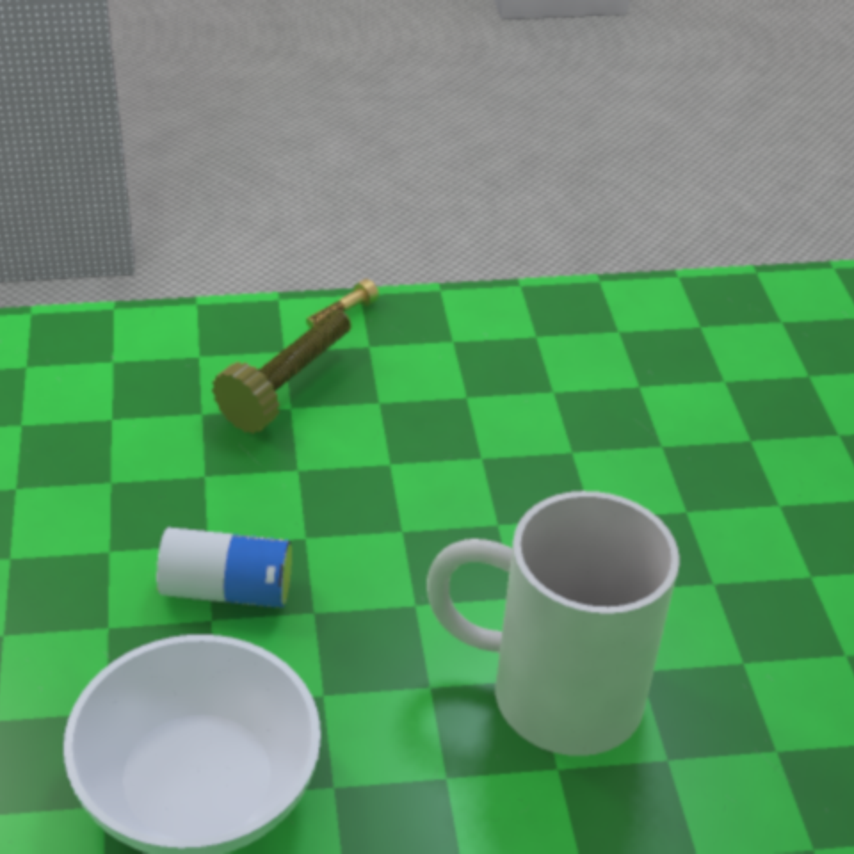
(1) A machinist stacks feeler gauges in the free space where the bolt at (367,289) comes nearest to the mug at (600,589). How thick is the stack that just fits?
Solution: 25cm
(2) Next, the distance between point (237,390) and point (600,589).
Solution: 23cm
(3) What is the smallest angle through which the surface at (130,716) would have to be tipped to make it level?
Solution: 46 deg
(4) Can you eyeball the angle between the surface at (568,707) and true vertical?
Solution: 0 deg
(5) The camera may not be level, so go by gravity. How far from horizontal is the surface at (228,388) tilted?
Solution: 90 deg
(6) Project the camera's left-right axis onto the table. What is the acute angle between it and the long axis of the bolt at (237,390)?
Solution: 55 deg
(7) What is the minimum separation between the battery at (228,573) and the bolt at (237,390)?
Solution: 9cm
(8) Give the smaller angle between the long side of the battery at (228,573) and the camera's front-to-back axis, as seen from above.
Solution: 87 deg
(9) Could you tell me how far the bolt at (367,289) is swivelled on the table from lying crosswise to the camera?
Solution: 45 deg
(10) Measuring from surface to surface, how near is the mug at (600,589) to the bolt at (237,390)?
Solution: 17cm
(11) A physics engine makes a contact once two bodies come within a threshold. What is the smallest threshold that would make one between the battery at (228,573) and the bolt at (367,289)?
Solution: 19cm
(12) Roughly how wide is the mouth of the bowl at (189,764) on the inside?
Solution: 10cm
